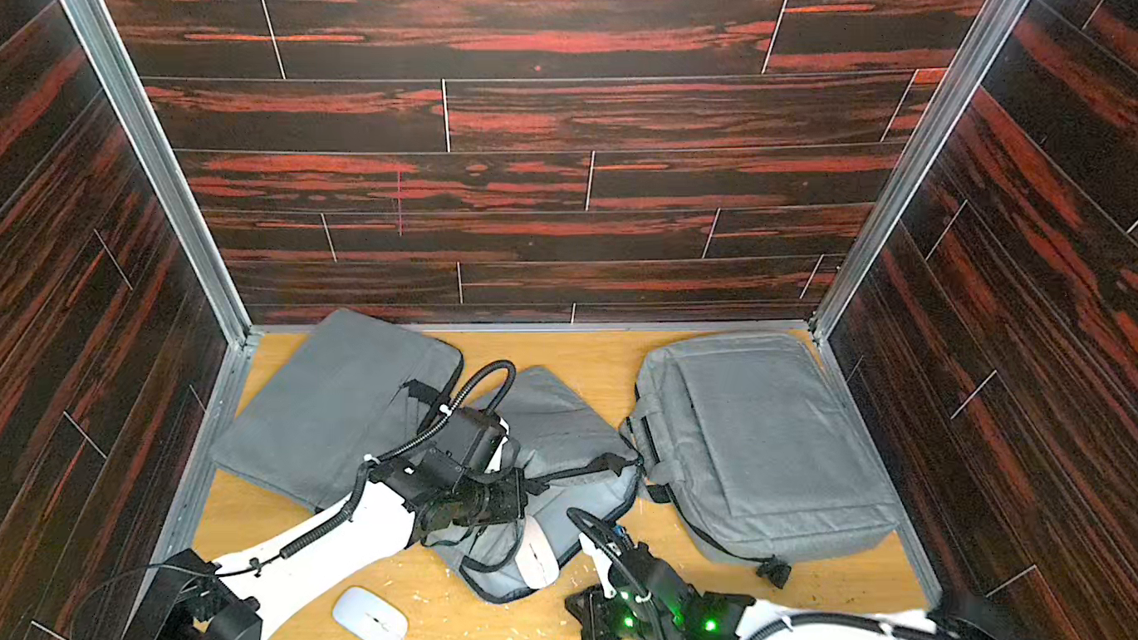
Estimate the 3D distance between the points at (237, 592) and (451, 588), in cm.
48.0
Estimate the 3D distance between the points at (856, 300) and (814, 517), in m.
0.499
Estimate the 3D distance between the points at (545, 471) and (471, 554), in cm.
15.6
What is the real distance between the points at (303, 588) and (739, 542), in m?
0.618
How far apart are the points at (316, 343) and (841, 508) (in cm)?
93.4
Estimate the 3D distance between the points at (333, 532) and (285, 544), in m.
0.044
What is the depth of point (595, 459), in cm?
87.1
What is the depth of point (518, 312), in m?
1.226
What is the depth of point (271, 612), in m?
0.449
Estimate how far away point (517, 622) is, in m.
0.858
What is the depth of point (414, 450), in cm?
66.8
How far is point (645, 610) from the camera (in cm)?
66.1
